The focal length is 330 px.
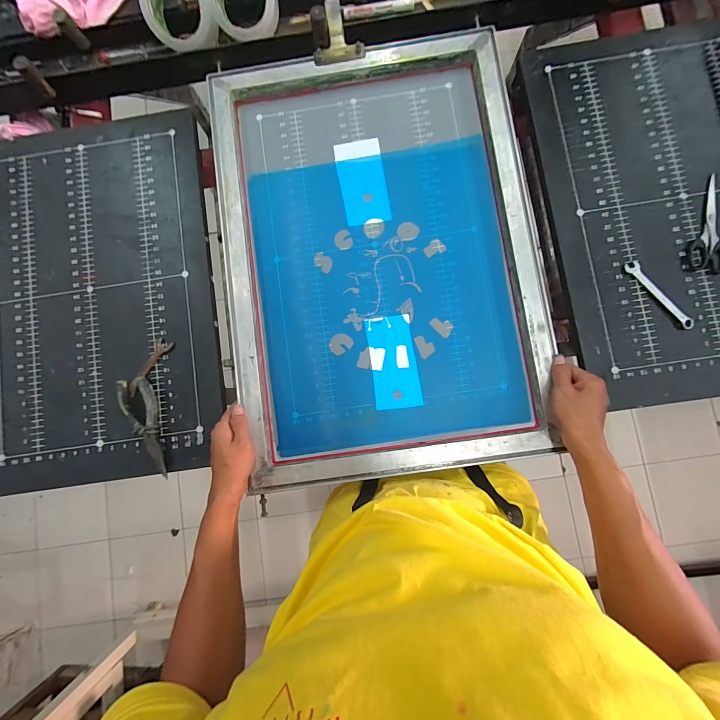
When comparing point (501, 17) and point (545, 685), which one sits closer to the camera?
point (545, 685)

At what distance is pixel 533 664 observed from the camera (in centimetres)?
18.5

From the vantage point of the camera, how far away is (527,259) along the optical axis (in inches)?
19.16

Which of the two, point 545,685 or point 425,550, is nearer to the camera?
point 545,685

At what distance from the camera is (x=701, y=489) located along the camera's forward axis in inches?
53.82

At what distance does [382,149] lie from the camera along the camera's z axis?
54.2cm

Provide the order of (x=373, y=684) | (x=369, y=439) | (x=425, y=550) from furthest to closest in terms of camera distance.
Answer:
(x=369, y=439) → (x=425, y=550) → (x=373, y=684)

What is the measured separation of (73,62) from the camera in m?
0.590

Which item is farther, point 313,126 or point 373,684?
point 313,126

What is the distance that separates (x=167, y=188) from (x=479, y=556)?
2.234 ft

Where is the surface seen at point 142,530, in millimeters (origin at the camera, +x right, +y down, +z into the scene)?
(-939, 738, 1422)

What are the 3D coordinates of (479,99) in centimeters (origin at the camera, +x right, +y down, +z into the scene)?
(19.4, -42.2, 53.2)

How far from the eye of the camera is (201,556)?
394 millimetres

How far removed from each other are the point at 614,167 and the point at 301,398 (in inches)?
24.70

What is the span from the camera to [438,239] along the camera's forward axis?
1.711ft

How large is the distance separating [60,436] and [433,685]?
625 millimetres

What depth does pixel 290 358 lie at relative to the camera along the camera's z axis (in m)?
0.511

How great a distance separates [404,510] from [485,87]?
2.074 ft

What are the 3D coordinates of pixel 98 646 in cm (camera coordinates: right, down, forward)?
(-111.3, 122.0, 140.0)

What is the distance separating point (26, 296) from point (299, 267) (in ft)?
1.522

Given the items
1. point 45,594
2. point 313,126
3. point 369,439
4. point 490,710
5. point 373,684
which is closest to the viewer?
point 490,710

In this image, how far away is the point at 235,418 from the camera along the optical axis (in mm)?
471

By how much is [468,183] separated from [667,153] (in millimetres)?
322
